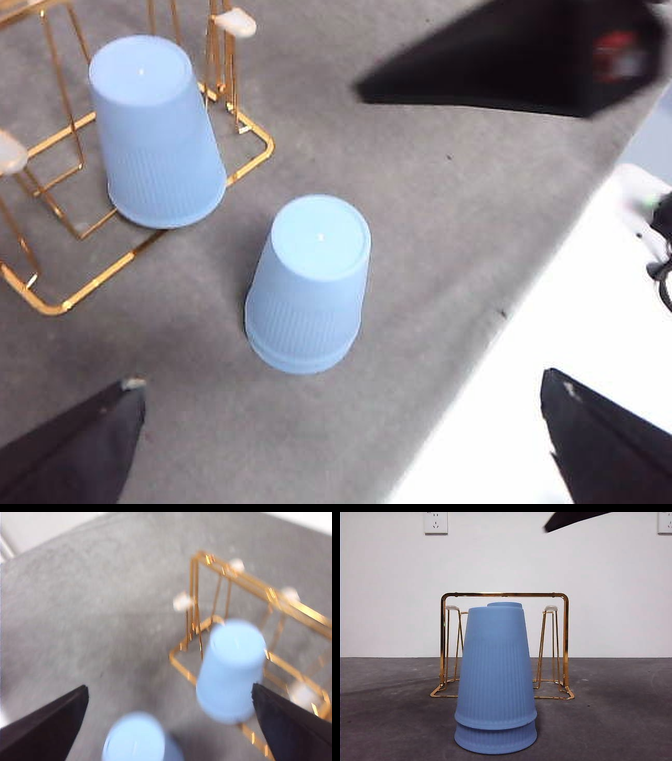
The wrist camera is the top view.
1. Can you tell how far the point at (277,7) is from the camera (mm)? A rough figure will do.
594 millimeters
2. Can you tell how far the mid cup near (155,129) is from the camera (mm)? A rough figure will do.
330 millimeters
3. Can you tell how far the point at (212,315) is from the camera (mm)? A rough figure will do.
419 millimeters
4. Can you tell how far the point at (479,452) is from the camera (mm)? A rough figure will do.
401 millimeters
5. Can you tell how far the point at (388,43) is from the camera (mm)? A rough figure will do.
595 millimeters
